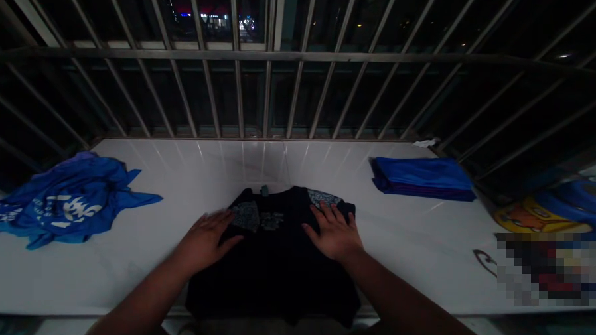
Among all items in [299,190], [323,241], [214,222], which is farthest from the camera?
[299,190]

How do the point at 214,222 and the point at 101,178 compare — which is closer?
the point at 214,222

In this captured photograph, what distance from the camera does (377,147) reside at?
1039 millimetres

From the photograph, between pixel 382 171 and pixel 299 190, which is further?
pixel 382 171

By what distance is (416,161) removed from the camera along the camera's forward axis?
2.598 feet

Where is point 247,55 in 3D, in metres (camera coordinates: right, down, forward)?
(-0.145, -0.432, 0.543)

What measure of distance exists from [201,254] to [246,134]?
639 millimetres

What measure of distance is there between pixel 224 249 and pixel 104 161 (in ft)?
1.974

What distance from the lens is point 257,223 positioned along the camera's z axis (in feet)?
1.835

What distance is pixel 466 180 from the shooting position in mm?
761

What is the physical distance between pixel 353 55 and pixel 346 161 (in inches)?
24.68

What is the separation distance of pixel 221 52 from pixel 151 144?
0.645 m

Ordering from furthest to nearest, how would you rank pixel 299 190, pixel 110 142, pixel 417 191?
pixel 110 142, pixel 417 191, pixel 299 190

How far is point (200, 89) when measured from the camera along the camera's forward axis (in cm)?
78.3

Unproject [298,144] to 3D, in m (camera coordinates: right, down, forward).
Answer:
(-0.002, -0.145, 0.975)

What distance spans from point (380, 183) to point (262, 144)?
515 mm

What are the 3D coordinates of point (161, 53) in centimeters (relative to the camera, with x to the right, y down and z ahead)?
(-39.3, -44.1, 50.0)

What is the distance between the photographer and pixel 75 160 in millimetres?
600

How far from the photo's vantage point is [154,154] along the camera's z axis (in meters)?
0.919

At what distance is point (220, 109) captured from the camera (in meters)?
0.870

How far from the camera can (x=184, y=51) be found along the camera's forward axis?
0.506m

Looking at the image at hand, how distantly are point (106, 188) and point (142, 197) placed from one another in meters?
0.105

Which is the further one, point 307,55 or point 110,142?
point 110,142
